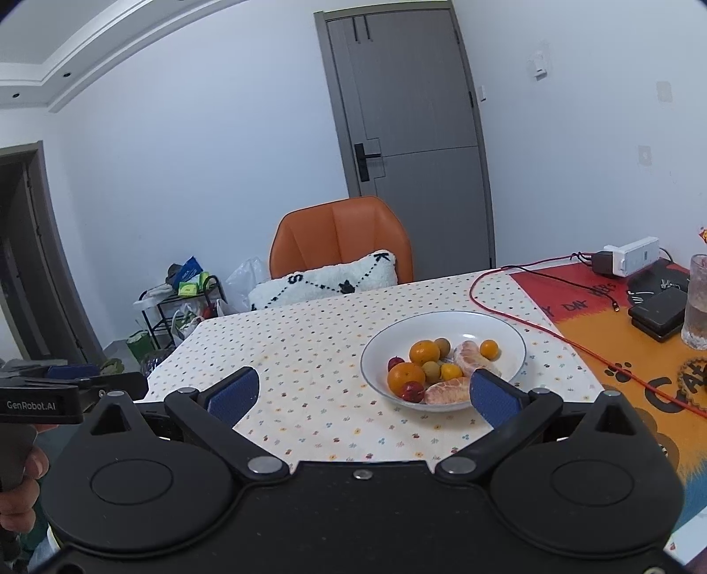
**Question:** Which is closer to the camera if you compare point (87, 323) and the white bowl seen at (441, 320)?
**Answer:** the white bowl seen at (441, 320)

**Question:** Which is closer to the camera if you compare point (170, 76) and the dotted tablecloth seen at (308, 353)?
**Answer:** the dotted tablecloth seen at (308, 353)

**Question:** Which is closer to the camera if you compare the charger seen at (628, 257) and point (445, 79)?
**Answer:** the charger seen at (628, 257)

**Question:** Which is closer to the camera if you compare point (131, 346) and point (435, 22)?
**Answer:** point (435, 22)

**Question:** Which is closer to the camera if you compare point (162, 141) and point (170, 371)?
**Answer:** point (170, 371)

